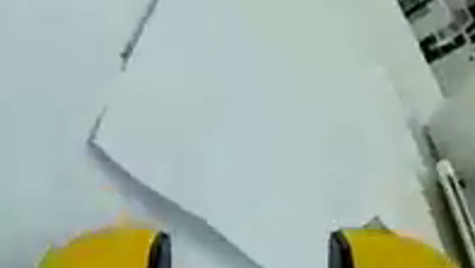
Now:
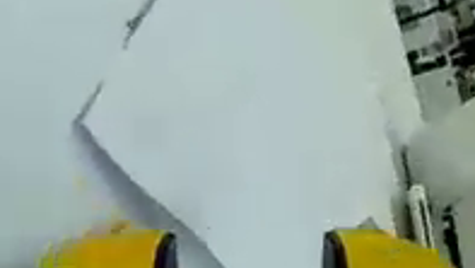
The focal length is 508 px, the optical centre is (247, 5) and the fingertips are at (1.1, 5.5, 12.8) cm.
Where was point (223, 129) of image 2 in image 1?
[230, 138]
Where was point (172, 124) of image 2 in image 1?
[180, 137]
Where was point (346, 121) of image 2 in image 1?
[358, 115]
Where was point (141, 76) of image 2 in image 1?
[143, 96]
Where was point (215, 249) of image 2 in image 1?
[236, 241]
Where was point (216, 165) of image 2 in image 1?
[227, 169]
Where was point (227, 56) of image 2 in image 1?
[226, 75]
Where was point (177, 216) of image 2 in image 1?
[194, 213]
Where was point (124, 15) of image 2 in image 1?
[116, 47]
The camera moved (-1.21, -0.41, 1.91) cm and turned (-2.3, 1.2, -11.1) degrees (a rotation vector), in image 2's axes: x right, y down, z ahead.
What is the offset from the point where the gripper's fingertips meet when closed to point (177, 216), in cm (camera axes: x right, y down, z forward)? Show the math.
Match in image 1: (194, 213)
Lens distortion: large, but it has little effect on this depth
Without the rotation = (194, 213) rotated by (2.3, -1.2, 11.1) degrees = (147, 175)
Parallax in y = 175 - 216 = -41 px
Pixels from centre = 175 - 5 = 170 px
Depth = (focal length * move down - pixels from centre * move ahead) / parallax = (508 * (-0.41) - 170 * 1.91) / (-41) = (-208.28 - 324.7) / (-41) = -532.98 / (-41) = 13.0 cm
Right of the camera: about -1.9 cm
Down from the camera: about 5.8 cm
Offset = (right, down, depth) - fingertips = (-1.9, 5.8, 13.0) - (1.1, 5.5, 12.8) = (-3.0, 0.3, 0.2) cm
Between the fingers? maybe
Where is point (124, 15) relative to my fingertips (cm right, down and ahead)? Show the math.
Match in image 1: (116, 47)
Lens distortion: small
Without the rotation = (116, 47) rotated by (2.3, -1.2, 11.1) degrees = (101, 0)
Parallax in x = 101 - 124 = -23 px
Pixels from centre = 101 - 247 = -146 px
Depth = (focal length * move right - pixels from centre * move ahead) / parallax = (508 * (-1.21) - (-146) * 1.91) / (-23) = (-614.68 - (-278.86)) / (-23) = -335.82 / (-23) = 14.6 cm
Right of the camera = (x - centre x) * depth / focal length = (124 - 247) * 14.6 / 508 = -3.5 cm
Down from the camera = (y - centre y) * depth / focal length = (15 - 5) * 14.6 / 508 = 0.3 cm
Offset = (right, down, depth) - fingertips = (-3.5, 0.3, 14.6) - (1.1, 5.5, 12.8) = (-4.6, -5.2, 1.8) cm
Between the fingers? no
